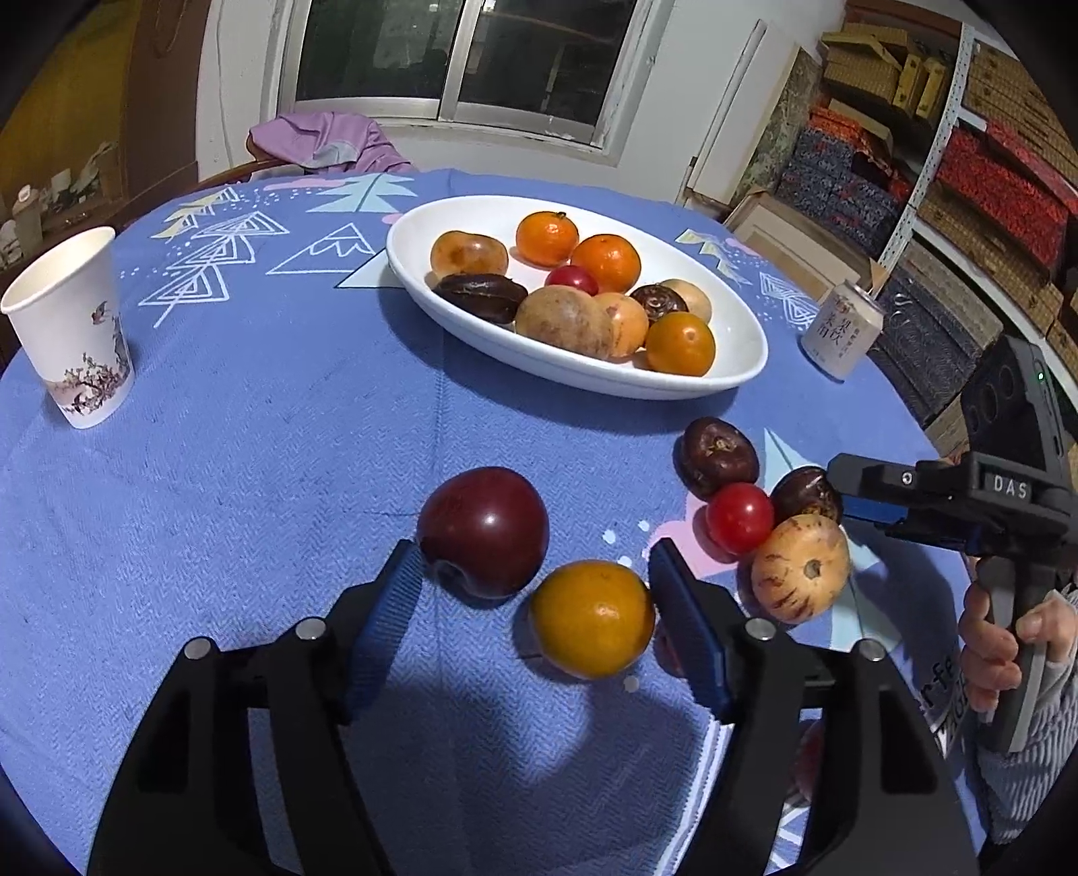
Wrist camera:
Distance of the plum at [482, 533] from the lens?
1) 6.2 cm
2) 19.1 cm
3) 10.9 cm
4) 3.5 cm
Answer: 3) 10.9 cm
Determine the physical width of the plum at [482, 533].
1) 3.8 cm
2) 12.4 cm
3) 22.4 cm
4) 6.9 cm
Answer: 1) 3.8 cm
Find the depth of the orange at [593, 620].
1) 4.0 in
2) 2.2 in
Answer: 1) 4.0 in
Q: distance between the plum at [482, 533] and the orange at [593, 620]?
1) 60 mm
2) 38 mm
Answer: 2) 38 mm
